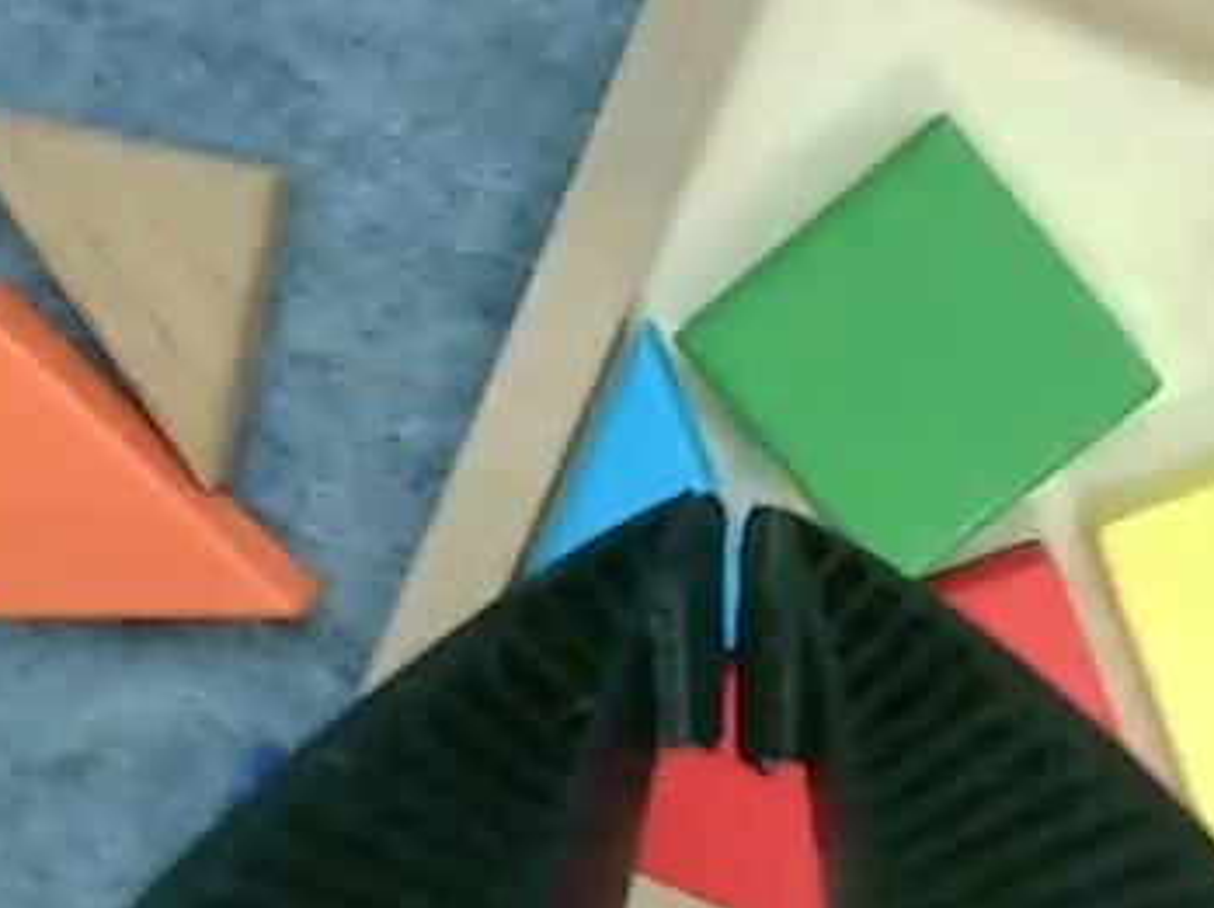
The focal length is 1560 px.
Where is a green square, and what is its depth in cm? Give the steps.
Pixel: (916, 353)
Edge pixels: (782, 467), (1052, 248)
Apparent size = √((1052 − 782)² + (467 − 248)²) = 348 px
Real size ≈ 3.5 cm
Depth = focal length × real size ÷ apparent size = 1560 × 3.5 ÷ 348 = 15.7 cm
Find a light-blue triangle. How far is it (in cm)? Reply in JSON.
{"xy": [638, 454], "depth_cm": 15.9}
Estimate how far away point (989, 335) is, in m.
0.157
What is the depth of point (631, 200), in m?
0.158
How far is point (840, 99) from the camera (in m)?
0.161
